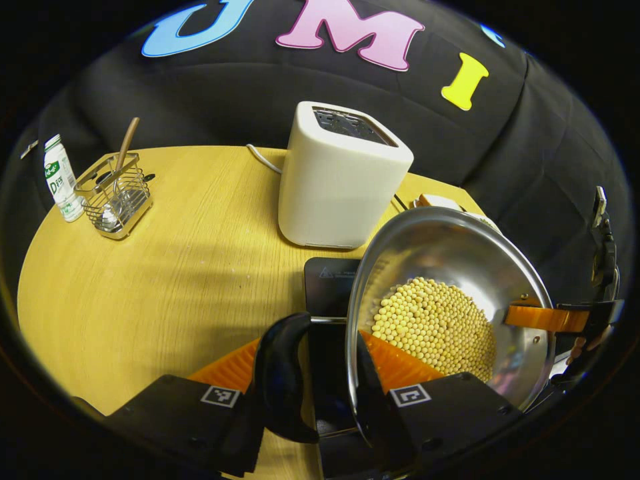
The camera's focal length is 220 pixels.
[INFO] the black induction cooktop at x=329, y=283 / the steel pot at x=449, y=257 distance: 14.3 cm.
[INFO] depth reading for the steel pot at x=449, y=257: 21.4 cm.
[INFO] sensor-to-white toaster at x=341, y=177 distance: 19.3 cm.
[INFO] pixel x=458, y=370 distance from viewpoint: 13.8 cm.
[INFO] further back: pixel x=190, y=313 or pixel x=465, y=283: Pixel x=465, y=283.
